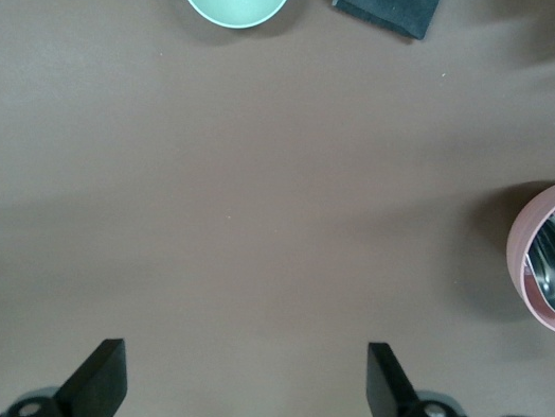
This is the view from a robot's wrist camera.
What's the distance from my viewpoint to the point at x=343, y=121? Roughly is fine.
19in
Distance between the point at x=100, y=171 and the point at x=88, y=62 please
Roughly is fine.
5in
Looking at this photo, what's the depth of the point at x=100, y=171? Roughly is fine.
20in
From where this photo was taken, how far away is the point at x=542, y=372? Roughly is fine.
24in
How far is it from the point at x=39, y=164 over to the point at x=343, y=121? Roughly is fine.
15in
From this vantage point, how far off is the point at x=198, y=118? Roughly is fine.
19in
